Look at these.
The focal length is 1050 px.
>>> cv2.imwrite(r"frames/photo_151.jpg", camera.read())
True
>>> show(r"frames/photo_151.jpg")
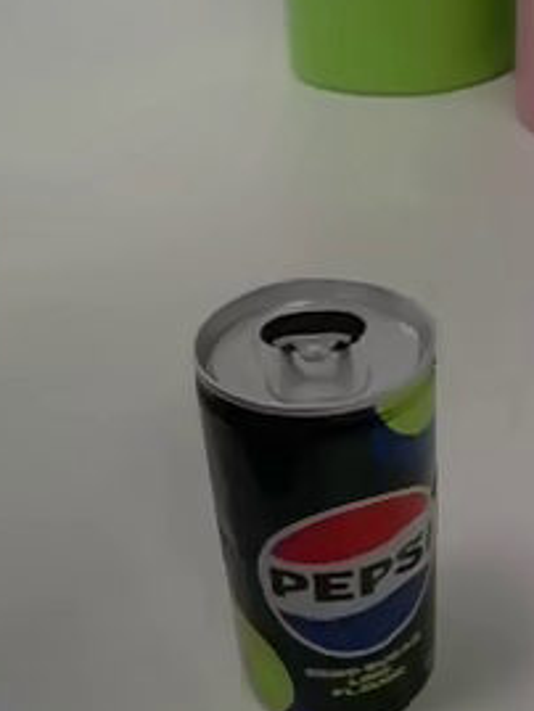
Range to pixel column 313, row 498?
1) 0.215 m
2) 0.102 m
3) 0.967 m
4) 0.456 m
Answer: 1) 0.215 m
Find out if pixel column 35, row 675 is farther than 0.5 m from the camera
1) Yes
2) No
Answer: 2) No
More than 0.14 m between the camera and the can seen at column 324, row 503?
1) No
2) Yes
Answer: 2) Yes
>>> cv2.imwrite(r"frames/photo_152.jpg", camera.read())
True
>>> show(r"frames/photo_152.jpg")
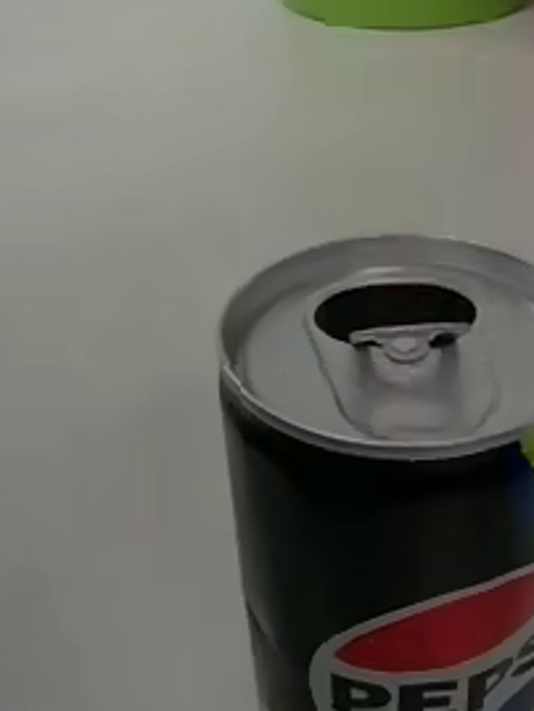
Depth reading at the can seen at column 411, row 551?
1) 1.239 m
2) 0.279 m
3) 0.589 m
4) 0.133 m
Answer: 4) 0.133 m
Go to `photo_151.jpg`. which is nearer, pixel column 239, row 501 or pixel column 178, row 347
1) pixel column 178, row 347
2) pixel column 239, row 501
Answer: 2) pixel column 239, row 501
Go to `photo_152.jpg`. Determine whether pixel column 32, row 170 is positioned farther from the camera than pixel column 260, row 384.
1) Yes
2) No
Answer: 1) Yes
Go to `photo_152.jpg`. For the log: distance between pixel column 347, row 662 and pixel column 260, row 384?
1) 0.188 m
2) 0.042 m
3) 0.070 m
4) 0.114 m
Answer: 2) 0.042 m
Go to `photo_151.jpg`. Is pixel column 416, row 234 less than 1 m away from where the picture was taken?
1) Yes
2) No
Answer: 1) Yes
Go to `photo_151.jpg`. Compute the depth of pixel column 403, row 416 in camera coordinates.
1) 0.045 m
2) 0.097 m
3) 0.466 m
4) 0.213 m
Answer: 4) 0.213 m
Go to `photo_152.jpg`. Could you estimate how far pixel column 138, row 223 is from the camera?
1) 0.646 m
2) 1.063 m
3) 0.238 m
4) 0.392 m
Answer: 4) 0.392 m
